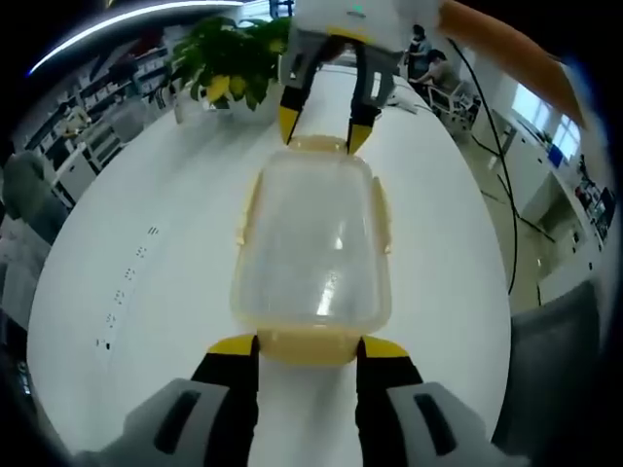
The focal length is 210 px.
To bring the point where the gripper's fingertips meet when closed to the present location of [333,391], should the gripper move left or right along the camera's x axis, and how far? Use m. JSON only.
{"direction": "right", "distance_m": 0.027}

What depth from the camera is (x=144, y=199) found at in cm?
31.9

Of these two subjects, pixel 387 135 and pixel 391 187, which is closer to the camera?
pixel 391 187

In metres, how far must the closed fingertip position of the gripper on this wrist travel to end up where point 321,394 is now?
0.108

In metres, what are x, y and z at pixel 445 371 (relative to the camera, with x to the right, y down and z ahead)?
(0.158, 0.149, 0.161)

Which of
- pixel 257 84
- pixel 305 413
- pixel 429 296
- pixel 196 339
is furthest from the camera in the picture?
pixel 257 84

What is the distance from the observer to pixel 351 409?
0.494ft

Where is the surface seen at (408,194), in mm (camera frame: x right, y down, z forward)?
(167, -79, 309)

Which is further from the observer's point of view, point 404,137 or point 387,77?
point 404,137

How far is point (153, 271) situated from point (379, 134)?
529 mm

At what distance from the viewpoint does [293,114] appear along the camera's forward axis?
168mm

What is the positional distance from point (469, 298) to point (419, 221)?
138 millimetres

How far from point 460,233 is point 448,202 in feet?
0.223

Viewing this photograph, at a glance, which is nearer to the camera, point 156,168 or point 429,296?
point 429,296

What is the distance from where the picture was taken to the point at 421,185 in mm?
322

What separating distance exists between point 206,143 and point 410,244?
486 mm

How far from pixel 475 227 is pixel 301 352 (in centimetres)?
35.2

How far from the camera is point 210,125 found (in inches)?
19.14

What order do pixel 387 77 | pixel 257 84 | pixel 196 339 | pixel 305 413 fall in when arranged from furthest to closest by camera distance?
1. pixel 257 84
2. pixel 196 339
3. pixel 305 413
4. pixel 387 77

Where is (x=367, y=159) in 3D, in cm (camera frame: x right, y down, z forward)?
(11.3, -15.7, 36.1)

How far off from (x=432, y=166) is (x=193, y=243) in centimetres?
46.7

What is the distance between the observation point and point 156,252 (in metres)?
0.250

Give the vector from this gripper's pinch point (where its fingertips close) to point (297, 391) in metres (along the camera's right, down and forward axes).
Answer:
(-0.008, 0.097, 0.038)

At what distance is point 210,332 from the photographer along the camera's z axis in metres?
0.194

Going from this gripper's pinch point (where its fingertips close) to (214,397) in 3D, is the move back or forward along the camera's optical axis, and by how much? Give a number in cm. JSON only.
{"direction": "back", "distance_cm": 7.6}

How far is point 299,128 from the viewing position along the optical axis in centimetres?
43.1

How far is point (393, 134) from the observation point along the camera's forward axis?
427 millimetres
